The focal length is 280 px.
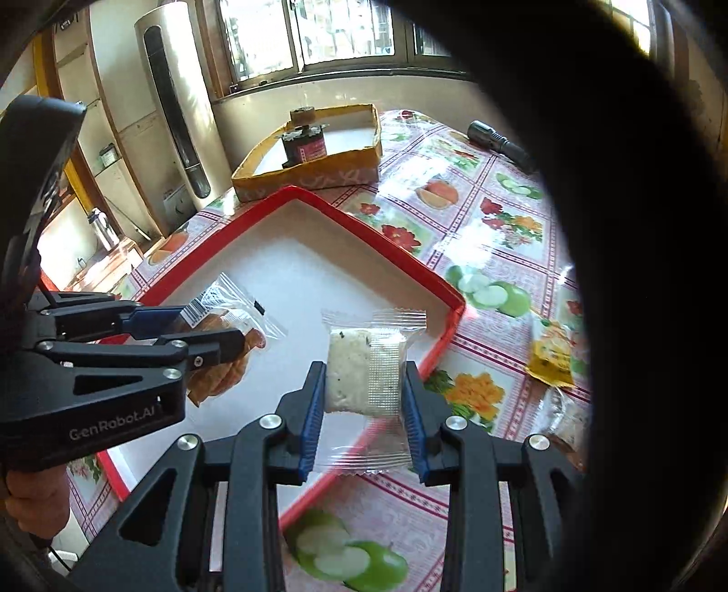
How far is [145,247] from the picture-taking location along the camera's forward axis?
1.506 m

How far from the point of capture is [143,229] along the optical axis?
150.1cm

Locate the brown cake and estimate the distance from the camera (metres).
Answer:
(221, 377), 0.137 metres

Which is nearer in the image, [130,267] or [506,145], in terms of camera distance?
[506,145]

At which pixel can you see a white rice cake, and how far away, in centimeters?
[364,369], 11.1 centimeters

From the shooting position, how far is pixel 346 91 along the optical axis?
105.0cm

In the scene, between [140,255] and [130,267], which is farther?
[140,255]

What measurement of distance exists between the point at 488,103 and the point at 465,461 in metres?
1.188

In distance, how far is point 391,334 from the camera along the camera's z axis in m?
0.117

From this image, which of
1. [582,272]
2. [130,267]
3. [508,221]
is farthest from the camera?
[130,267]

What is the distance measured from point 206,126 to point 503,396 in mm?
1926

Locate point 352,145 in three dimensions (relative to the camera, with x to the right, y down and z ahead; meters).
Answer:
(-0.013, -0.245, 0.393)

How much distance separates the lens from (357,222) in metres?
0.225

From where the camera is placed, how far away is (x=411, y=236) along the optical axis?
0.274 meters

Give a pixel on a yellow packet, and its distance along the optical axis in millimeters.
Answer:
(551, 355), 171 millimeters

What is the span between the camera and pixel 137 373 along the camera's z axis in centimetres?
7.0

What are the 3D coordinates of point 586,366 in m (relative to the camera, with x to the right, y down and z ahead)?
(0.189, 0.055, 0.174)

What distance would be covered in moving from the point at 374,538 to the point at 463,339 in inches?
6.24

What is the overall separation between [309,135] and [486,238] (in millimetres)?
246

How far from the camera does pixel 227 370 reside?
13.8 cm
